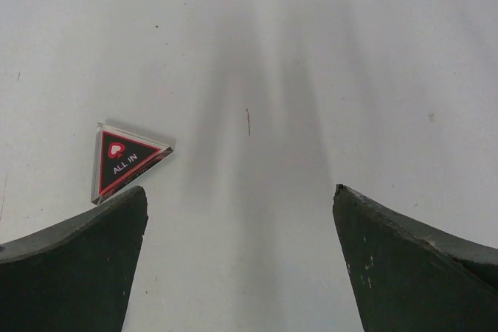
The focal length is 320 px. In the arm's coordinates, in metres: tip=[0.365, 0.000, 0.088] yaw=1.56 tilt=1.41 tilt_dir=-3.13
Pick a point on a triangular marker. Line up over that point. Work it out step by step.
Triangular marker: at (128, 154)
Where the gripper would land: (254, 237)
Error right in the image: about -0.097 m
Error up in the image: about 0.066 m
Image right, in the arm's axes = (cos(yaw), sin(yaw)) = (cos(1.56), sin(1.56)) = (0.011, 1.000)
Image up, in the arm's axes = (-sin(yaw), cos(yaw)) = (-1.000, 0.011)
Move = error right * image right + error up * image up = -0.097 * (0.011, 1.000) + 0.066 * (-1.000, 0.011) = (-0.067, -0.096) m
Goal = tip + move = (0.365, 0.000) + (-0.067, -0.096) = (0.298, -0.096) m
Length of the move = sqrt((-0.067)^2 + (-0.096)^2) = 0.117 m
Lined up before moving (within 0.02 m)? 0.117 >= 0.02, so no
